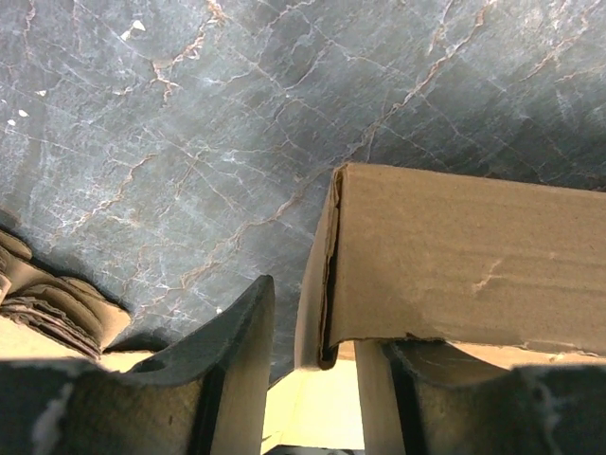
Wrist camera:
- Camera-to-point (x=119, y=128) range (cm)?
- Approx. 15.4 centimeters
- How far away from the viewer does point (x=316, y=138) sit (cm)?
- Approx. 15.2 centimeters
- From this vantage point, how far off is point (x=462, y=305) (cm)?
- Approx. 9.3 centimeters
- camera to point (x=82, y=206) longer than camera to point (x=285, y=360)?
- No
- I'm wondering how far point (x=41, y=140) is from point (x=119, y=128). Measure in cm.
- Approx. 3.4 centimeters
- At what distance from the camera does point (x=113, y=426) appear (cm)?
- Approx. 3.9 centimeters
